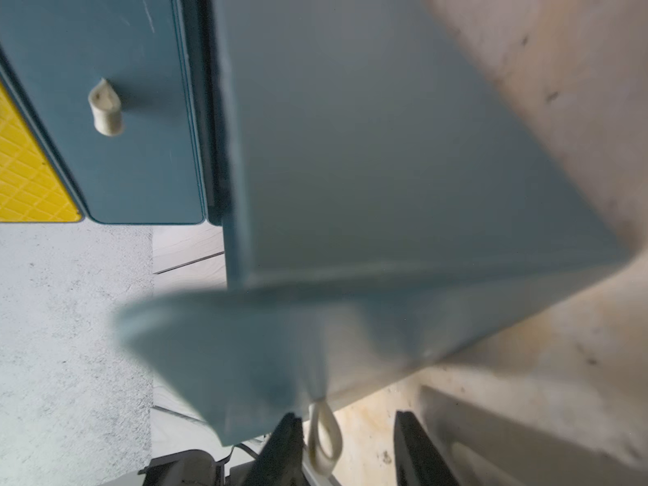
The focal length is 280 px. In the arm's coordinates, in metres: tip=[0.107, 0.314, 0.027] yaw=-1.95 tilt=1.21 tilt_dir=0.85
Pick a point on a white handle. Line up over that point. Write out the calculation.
White handle: pixel (326, 465)
Where the gripper would land: (364, 414)
Error right in the picture ≈ 0.002 m
Error up in the picture ≈ -0.011 m
Picture right, in the arm's axes = (cos(yaw), sin(yaw)) = (cos(-1.95), sin(-1.95)) = (-0.370, -0.929)
Picture up, in the arm's axes = (-sin(yaw), cos(yaw)) = (0.929, -0.370)
Move = error right × picture right + error up × picture up = 0.002 × (-0.370, -0.929) + (-0.011) × (0.929, -0.370) = (-0.011, 0.002) m
New position = tip + move = (0.107, 0.314) + (-0.011, 0.002) = (0.096, 0.316) m
Distance to move = √((-0.011)² + 0.002²) = 0.011 m
Lined up before moving (within 0.02 m)? 0.011 < 0.02, so yes
